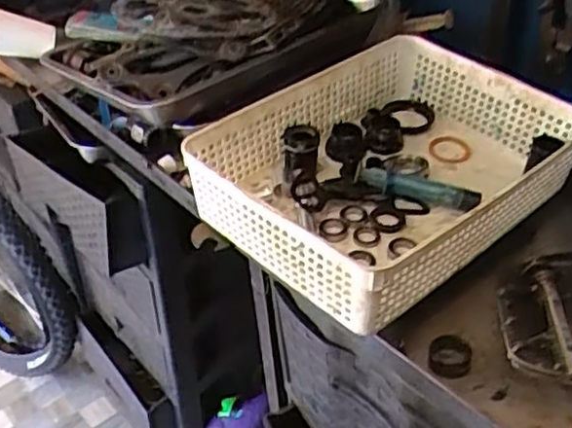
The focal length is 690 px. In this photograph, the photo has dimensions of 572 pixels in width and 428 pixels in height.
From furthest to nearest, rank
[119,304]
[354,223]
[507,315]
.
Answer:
[119,304]
[354,223]
[507,315]

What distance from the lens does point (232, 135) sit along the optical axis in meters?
0.655

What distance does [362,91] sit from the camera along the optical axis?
76.2 centimetres

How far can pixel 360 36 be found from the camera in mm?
861

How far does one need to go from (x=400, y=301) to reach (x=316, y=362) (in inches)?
7.35

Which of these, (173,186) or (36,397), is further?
(36,397)

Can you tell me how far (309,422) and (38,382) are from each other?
103.7 cm

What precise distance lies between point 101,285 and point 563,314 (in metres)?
0.890

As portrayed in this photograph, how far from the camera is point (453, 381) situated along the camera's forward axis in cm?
54.6

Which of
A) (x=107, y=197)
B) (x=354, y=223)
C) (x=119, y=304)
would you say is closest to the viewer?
(x=354, y=223)

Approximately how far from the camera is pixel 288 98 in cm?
68.3

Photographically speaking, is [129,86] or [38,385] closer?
[129,86]

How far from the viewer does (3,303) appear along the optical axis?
5.558 feet

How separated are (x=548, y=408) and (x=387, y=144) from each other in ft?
1.051

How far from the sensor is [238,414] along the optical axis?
1245mm

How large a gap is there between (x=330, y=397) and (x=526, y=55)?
0.449 metres

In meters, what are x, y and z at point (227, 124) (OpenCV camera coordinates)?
(-0.055, -0.085, 0.645)

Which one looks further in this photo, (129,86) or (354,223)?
(129,86)

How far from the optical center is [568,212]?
68.3 cm

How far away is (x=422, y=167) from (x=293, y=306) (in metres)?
0.193

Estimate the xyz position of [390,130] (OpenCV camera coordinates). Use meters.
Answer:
(0.112, -0.089, 0.738)

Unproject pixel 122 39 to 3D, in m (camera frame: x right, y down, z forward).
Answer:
(-0.192, -0.205, 0.807)

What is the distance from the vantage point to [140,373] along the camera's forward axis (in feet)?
4.508
